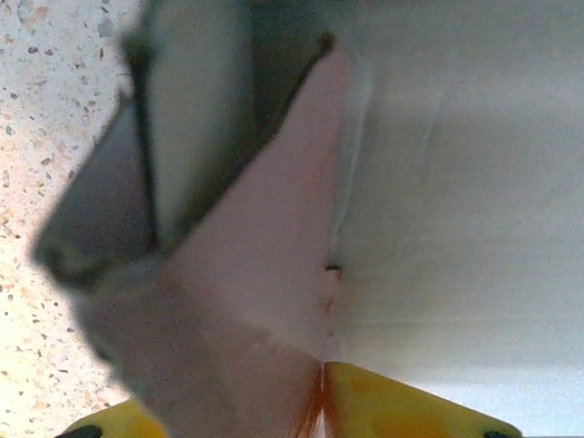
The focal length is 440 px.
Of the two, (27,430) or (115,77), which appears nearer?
(115,77)

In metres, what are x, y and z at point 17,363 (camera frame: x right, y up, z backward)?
(-0.091, -0.048, -0.140)

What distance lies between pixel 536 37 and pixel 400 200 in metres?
0.051

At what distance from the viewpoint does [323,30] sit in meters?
0.111

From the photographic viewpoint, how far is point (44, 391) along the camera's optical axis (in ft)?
0.462

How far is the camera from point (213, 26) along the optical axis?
10.6 cm

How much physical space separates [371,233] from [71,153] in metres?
0.089

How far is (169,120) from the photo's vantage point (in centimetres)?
10.3

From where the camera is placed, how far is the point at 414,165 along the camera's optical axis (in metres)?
0.115

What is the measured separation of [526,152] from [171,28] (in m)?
0.095

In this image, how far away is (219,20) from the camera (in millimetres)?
107

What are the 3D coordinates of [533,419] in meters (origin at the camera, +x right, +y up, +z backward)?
(0.071, -0.059, -0.126)

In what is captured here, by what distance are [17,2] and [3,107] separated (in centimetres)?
2.9

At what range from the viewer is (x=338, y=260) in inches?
4.82

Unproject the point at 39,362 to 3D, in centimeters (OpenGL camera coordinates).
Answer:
(-8.3, -4.7, -13.9)

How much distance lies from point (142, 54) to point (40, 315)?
0.286 ft

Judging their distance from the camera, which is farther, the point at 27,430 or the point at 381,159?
the point at 27,430

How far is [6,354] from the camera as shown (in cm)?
13.9

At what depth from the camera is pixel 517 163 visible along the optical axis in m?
0.113

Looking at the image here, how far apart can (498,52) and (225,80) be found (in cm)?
6.8
